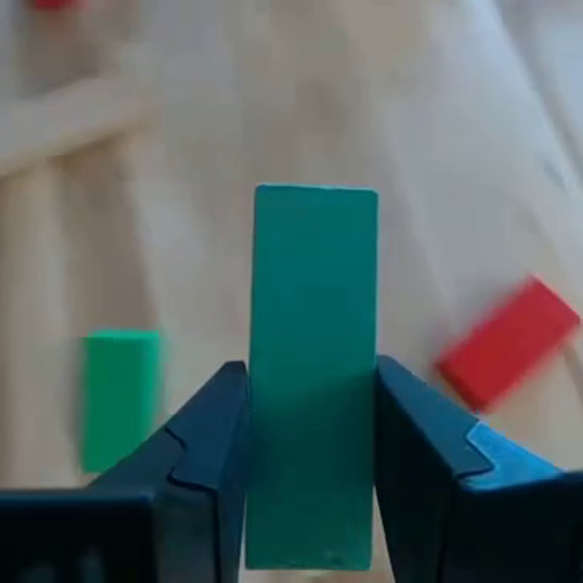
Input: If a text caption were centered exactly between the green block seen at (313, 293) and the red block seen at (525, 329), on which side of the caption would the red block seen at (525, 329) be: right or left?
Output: right
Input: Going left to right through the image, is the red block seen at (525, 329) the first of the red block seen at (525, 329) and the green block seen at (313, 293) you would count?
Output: no
